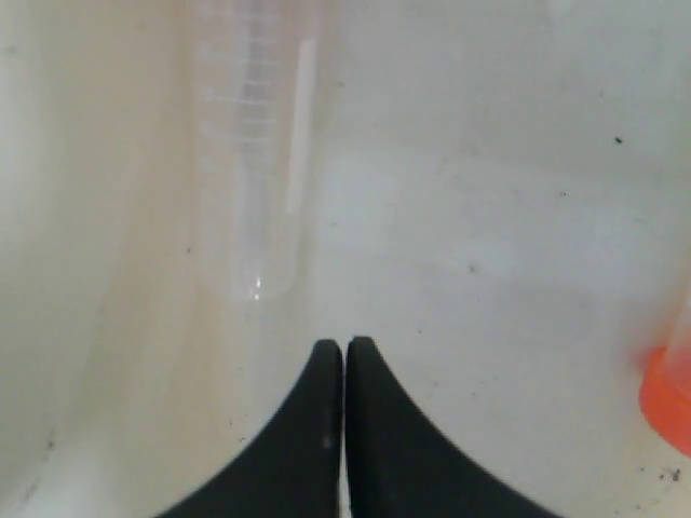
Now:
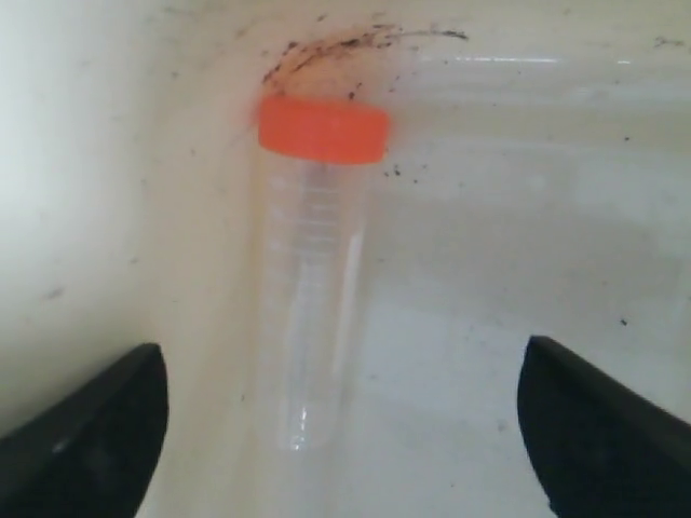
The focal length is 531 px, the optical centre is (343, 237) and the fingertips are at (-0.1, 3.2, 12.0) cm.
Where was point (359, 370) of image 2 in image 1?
[318, 216]
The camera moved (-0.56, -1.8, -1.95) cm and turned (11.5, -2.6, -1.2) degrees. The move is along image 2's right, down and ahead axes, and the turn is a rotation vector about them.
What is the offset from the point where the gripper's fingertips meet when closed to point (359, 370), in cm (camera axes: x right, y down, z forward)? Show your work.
Match in image 1: (318, 216)
Lens distortion: small
Without the rotation = (318, 216) rotated by (-11.5, 2.6, 1.2) degrees = (341, 323)
Parallax in y = 323 − 370 = -47 px
Pixels from centre = 323 − 237 = 86 px
Depth = (focal length × move down − pixels from centre × move ahead) / parallax = (531 × (-1.8) − 86 × (-1.95)) / (-47) = (-955.8 − (-167.7)) / (-47) = -788.1 / (-47) = 16.8 cm
Right of the camera = (x − centre x) × depth / focal length = (359 − 343) × 16.8 / 531 = 0.5 cm
Down from the camera = (y − centre y) × depth / focal length = (370 − 237) × 16.8 / 531 = 4.2 cm
From the fingertips = (right, down, depth) − fingertips = (0.5, 4.2, 16.8) − (-0.1, 3.2, 12.0) = (0.6, 1.0, 4.8) cm
Is that point where the fingertips would close? no
